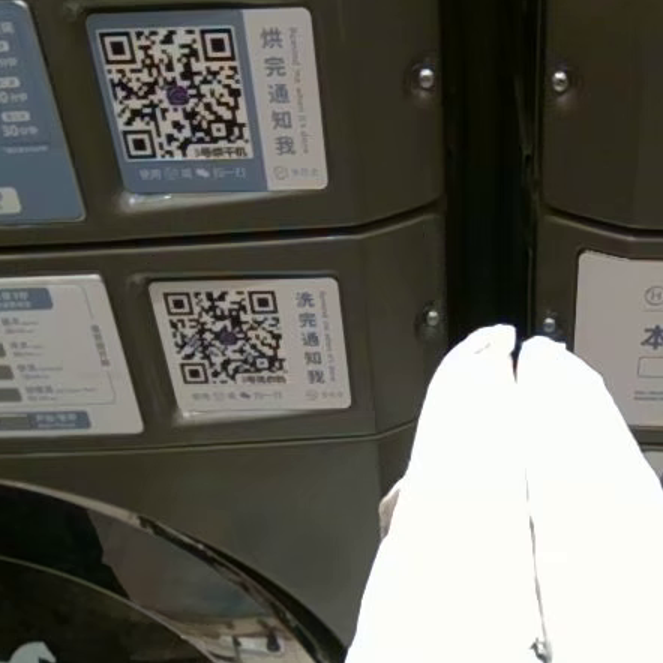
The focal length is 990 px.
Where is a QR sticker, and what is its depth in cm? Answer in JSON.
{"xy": [173, 69], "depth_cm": 45.4}
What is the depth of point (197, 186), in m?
0.49
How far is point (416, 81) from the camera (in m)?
0.48
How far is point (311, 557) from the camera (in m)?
0.67
